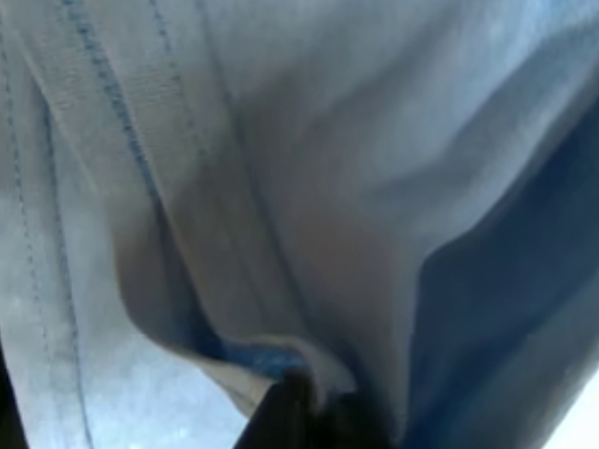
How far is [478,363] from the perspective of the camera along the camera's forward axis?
12.5 cm

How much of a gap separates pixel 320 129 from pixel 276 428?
51mm

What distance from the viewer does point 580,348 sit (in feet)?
0.399

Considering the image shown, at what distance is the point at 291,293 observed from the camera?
4.70 inches

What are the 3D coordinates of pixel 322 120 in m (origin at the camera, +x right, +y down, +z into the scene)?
(0.004, -0.017, 0.113)

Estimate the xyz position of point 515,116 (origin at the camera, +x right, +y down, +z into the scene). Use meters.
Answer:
(0.035, -0.018, 0.112)

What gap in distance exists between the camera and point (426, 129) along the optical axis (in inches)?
4.41

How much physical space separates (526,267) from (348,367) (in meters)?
0.036

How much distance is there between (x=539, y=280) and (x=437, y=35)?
0.046m

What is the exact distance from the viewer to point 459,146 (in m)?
0.112

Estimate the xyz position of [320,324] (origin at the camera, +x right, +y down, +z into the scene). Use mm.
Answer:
(4, 17, 120)

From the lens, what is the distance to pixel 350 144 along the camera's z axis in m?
0.113

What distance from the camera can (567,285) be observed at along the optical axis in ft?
0.401

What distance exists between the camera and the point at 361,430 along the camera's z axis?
0.079 metres

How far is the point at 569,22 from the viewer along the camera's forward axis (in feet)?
0.373
